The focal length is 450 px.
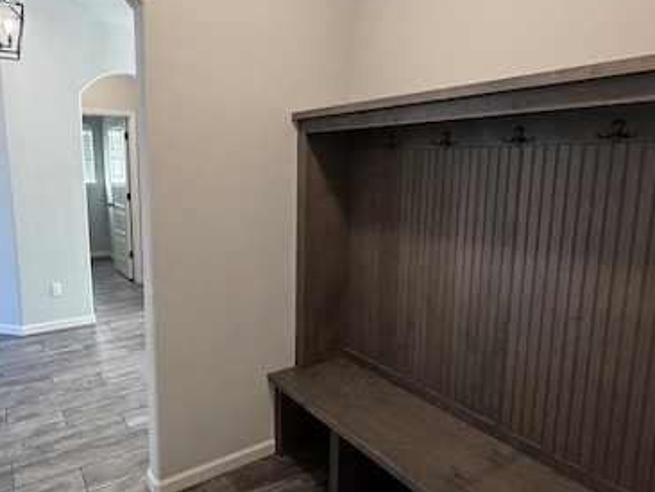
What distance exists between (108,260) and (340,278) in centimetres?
563

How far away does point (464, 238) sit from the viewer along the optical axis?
1.94 meters

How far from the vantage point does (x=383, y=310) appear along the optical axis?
2.31 m

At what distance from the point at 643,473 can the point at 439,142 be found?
4.22 ft

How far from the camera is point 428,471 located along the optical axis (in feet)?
5.49

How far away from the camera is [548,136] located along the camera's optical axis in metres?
1.66

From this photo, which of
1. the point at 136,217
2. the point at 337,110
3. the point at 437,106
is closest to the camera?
the point at 437,106

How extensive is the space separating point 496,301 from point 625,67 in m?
0.93

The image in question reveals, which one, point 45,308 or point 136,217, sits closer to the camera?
point 45,308

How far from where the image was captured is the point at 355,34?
7.74ft

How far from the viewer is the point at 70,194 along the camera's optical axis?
388cm

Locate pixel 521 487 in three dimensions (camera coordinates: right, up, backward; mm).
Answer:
(619, -799, -1654)

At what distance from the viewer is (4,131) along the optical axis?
3417mm

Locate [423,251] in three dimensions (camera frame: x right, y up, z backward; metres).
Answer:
(0.40, -0.02, -2.10)

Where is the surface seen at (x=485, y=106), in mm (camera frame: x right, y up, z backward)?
(472, 437, -1503)

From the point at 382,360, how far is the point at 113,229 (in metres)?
5.38

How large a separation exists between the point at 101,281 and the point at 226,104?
4638 millimetres

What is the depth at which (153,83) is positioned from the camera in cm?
172

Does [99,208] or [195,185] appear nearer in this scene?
[195,185]

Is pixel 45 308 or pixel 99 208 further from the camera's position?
pixel 99 208

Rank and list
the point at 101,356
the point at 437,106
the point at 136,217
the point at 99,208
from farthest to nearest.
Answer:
the point at 99,208, the point at 136,217, the point at 101,356, the point at 437,106

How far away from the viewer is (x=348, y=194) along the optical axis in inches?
94.5

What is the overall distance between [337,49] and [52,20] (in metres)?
2.83
